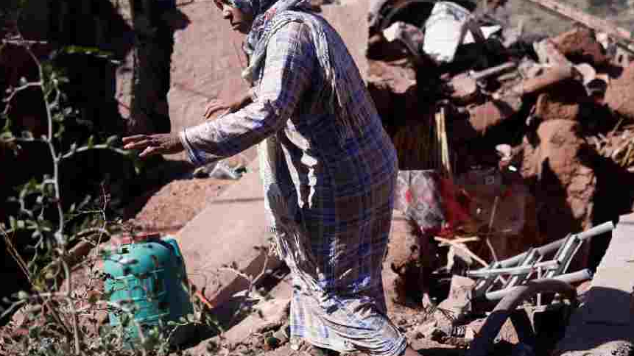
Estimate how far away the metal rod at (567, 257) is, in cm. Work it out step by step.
Opposite edges: (577, 235), (555, 274)
Real span ≈ 27.0 cm
Span in the image = √((577 − 555)² + (274 − 235)²) = 45 px
Focal length ≈ 670 px
Distance from the camera = focal length × real span / span in the image = 670 × 27.0 / 45 = 402.0 cm
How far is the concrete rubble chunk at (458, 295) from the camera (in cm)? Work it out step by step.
Opposite edges: (469, 277), (448, 319)
Real span ≈ 26.3 cm
Span in the image = √((469 − 448)² + (319 − 277)²) = 47 px
Distance from the camera = focal length × real span / span in the image = 670 × 26.3 / 47 = 374.9 cm
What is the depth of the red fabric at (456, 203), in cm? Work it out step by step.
Opposite edges: (444, 176), (457, 230)
Real span ≈ 42.4 cm
Span in the image = √((457 − 444)² + (230 − 176)²) = 56 px
Distance from the camera = focal length × real span / span in the image = 670 × 42.4 / 56 = 507.3 cm
